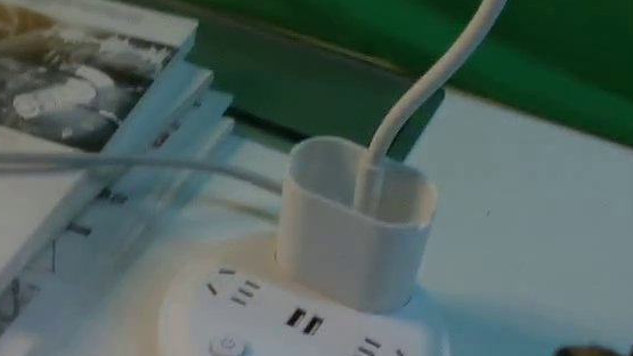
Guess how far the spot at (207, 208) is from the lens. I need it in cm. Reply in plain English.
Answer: The spot at (207, 208) has a depth from the camera of 57.2 cm.
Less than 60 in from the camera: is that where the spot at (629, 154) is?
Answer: yes
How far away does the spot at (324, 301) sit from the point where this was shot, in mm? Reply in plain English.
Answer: From the viewpoint of this photo, the spot at (324, 301) is 487 mm away.
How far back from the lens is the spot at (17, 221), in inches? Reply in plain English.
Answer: From the viewpoint of this photo, the spot at (17, 221) is 18.1 in away.
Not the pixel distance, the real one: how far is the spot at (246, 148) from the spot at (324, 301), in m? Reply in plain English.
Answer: The direct distance between the spot at (246, 148) and the spot at (324, 301) works out to 0.156 m.
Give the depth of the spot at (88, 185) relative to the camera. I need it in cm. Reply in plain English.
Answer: The camera is separated from the spot at (88, 185) by 50.0 cm.
